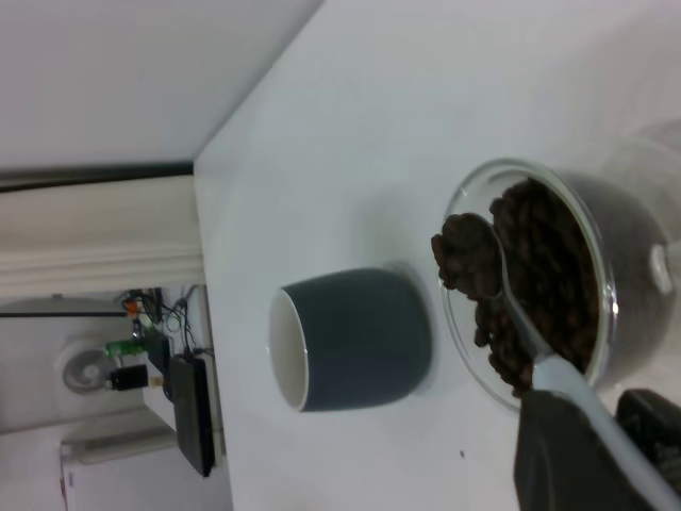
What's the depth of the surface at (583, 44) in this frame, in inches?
Estimated at 11.1 inches.

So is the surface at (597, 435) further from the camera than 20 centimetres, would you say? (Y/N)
N.

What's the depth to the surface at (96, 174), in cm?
Looks like 103.4 centimetres.

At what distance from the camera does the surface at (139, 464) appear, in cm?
297.4 centimetres, roughly.

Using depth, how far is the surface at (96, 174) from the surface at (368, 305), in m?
roughly 0.767 metres

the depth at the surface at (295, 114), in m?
About 0.598 metres.

